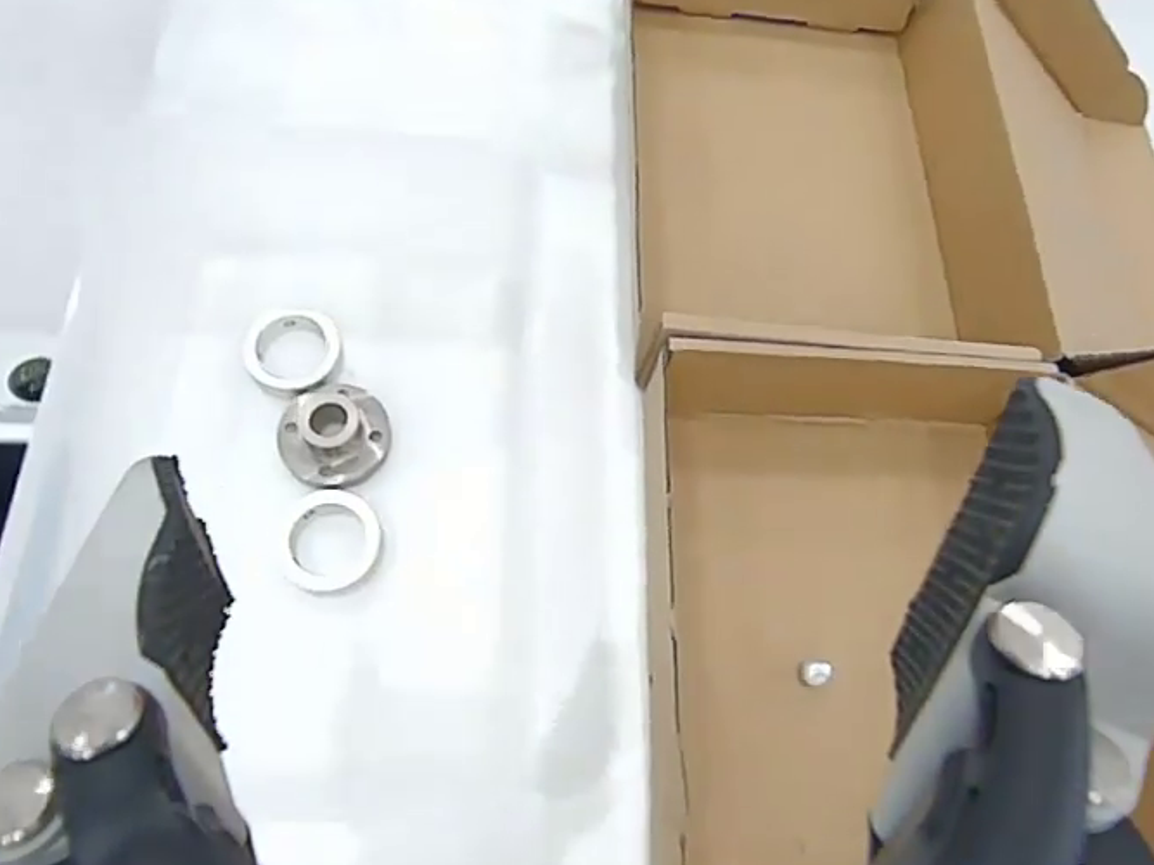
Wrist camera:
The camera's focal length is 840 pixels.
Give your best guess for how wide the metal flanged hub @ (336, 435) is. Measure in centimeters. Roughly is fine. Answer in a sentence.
The metal flanged hub @ (336, 435) measures 5 cm across.
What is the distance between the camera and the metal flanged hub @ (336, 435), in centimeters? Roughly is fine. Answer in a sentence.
The camera sees the metal flanged hub @ (336, 435) at a depth of 42 cm.
